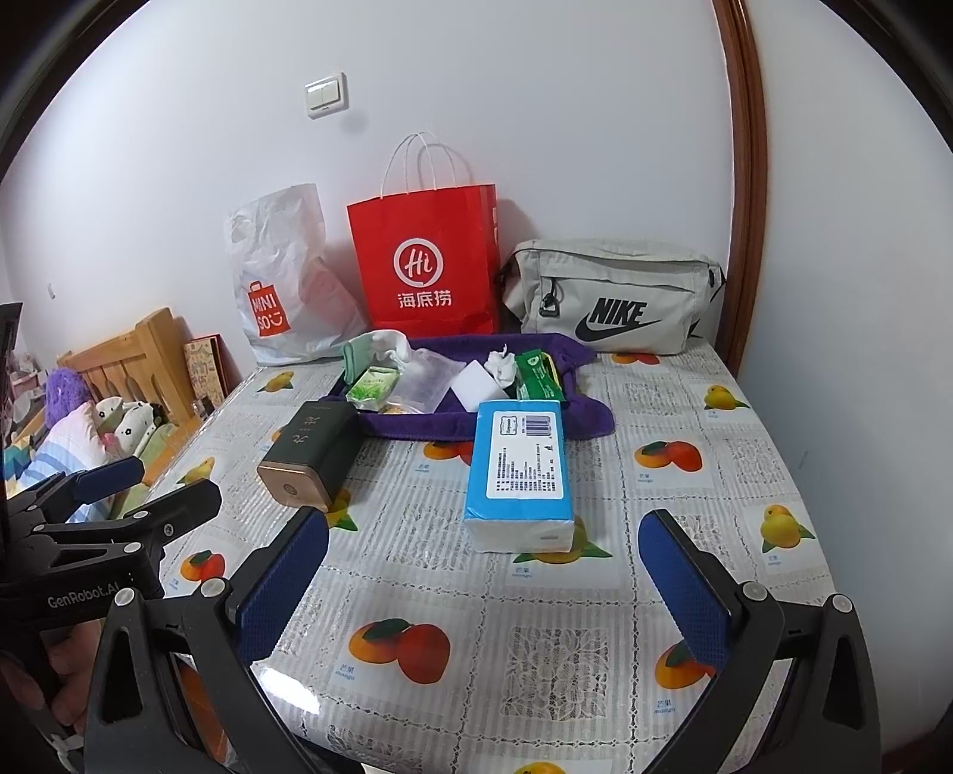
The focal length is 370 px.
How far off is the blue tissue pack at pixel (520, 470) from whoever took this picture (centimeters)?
I'd say 31.9 centimeters.

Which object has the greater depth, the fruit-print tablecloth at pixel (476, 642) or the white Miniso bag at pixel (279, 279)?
The white Miniso bag lies farther out.

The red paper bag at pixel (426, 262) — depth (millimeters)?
Estimated at 561 millimeters.

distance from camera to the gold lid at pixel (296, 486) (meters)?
0.343 meters or so.

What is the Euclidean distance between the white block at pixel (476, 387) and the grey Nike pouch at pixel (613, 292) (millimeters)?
Looks like 276 millimeters.

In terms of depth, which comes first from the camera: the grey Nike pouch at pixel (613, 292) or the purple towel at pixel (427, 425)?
the purple towel

